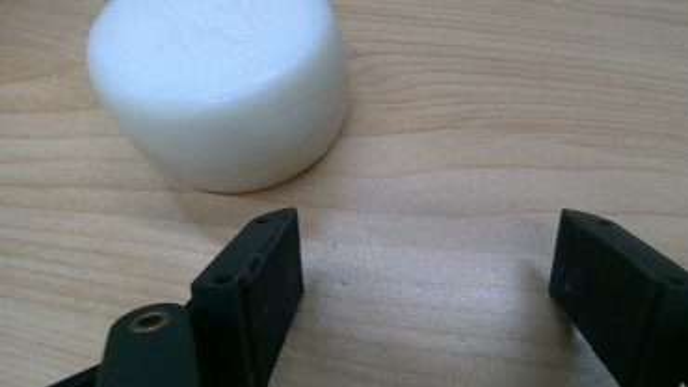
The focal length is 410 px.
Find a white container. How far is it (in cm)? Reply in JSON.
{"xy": [218, 88], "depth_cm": 9.1}
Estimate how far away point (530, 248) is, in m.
0.11
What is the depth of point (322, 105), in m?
0.10
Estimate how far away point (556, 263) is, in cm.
9.3
